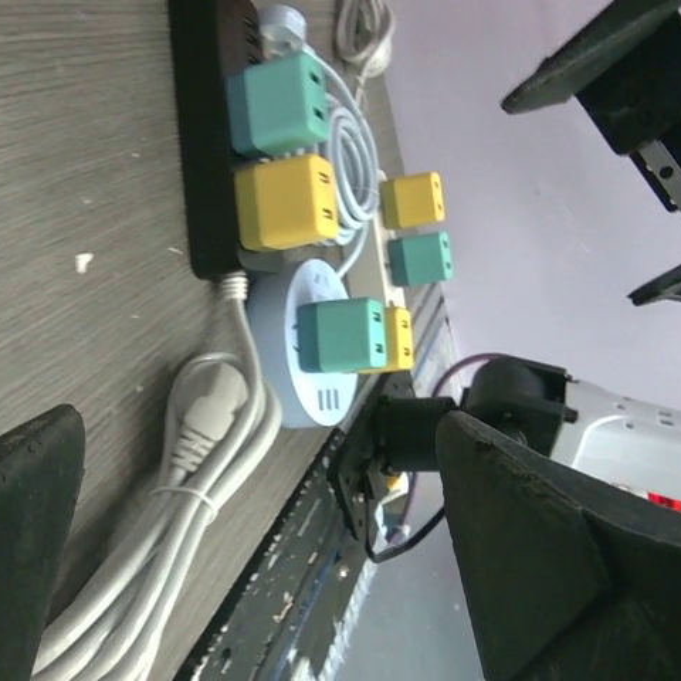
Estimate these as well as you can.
Input: With respect to the teal plug at (341, 325), does a leftward slide of the gripper in the camera image move it away from it or toward it?
Output: away from it
Input: In an image editor, if I drag the gripper horizontally until it overlaps the teal plug at (341, 325), which direction, left or right, do I drag?
Output: right
